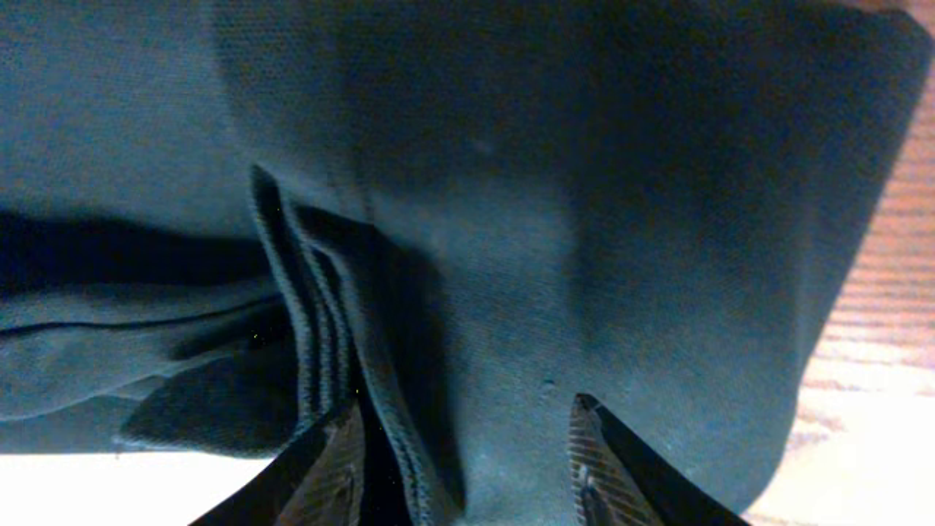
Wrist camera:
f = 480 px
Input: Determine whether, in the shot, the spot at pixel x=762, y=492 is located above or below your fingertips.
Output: Below.
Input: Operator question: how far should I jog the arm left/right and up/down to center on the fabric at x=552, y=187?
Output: 2.2 cm to the right and 3.9 cm up.
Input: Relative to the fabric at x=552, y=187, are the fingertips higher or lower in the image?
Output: Lower.
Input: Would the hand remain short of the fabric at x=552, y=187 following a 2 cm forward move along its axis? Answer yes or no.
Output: Yes.
